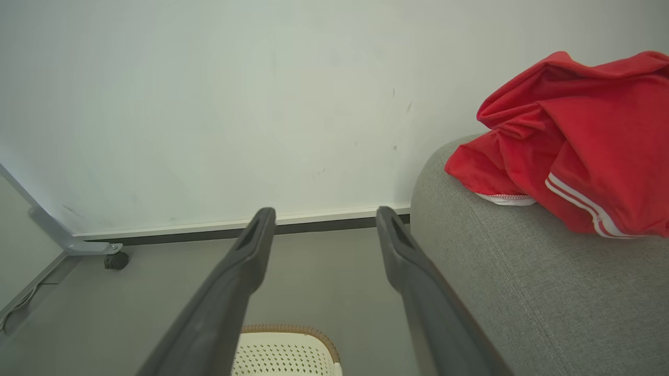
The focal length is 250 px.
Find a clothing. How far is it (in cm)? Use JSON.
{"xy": [575, 147], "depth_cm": 19.5}
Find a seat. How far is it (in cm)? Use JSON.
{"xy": [522, 292], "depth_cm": 23.2}
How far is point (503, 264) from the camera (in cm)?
25.9
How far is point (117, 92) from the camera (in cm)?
54.5
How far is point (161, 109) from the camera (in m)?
0.57
